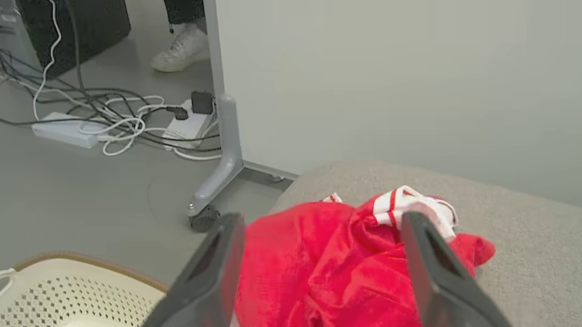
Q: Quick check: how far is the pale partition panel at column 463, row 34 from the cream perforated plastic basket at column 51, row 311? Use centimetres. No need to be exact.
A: 80
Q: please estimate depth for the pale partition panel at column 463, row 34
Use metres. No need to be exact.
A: 0.60
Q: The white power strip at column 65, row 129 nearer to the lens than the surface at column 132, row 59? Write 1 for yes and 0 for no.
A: 1
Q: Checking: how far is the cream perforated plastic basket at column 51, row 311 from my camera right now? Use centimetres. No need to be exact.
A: 67
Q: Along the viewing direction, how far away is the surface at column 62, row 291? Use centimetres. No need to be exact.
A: 68
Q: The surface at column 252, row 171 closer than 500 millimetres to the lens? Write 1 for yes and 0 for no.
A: 0
